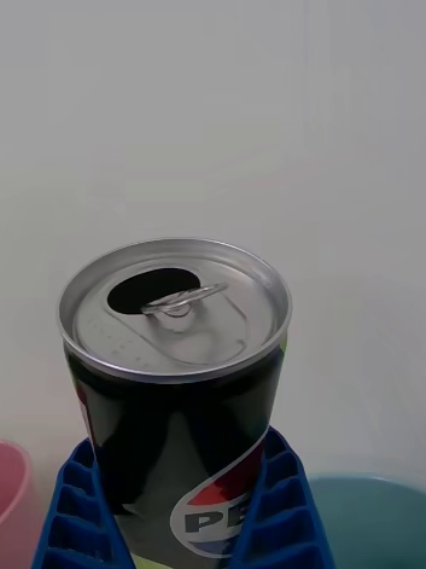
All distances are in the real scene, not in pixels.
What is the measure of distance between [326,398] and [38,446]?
299 mm

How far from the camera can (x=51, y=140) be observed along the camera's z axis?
0.346 metres

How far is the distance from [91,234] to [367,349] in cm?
21.4

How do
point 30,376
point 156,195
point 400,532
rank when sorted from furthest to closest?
point 30,376, point 156,195, point 400,532

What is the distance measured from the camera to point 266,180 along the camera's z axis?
0.309m

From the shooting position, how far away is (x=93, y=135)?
33.4 cm

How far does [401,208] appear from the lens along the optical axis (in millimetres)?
290

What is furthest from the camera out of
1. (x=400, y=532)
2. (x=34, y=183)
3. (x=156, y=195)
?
(x=34, y=183)

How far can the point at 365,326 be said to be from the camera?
12.36 inches

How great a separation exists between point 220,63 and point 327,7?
2.65 inches

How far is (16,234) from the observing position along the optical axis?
0.385 metres

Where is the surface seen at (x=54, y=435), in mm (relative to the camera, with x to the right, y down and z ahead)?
(-155, 148, 450)

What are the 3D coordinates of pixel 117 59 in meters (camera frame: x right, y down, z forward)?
(-0.064, -0.150, 0.317)

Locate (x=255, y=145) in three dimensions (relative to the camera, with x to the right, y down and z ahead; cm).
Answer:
(2.6, -8.7, 30.5)

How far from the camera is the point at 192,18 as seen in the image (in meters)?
0.300

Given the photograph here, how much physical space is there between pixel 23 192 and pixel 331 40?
24.4 cm

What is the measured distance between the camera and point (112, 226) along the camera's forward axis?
351 millimetres

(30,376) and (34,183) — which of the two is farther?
(30,376)

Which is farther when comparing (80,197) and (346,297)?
(80,197)

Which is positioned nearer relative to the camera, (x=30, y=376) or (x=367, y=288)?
(x=367, y=288)

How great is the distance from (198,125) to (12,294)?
8.78 inches

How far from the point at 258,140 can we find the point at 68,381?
26.5 cm

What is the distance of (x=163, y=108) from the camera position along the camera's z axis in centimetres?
31.4
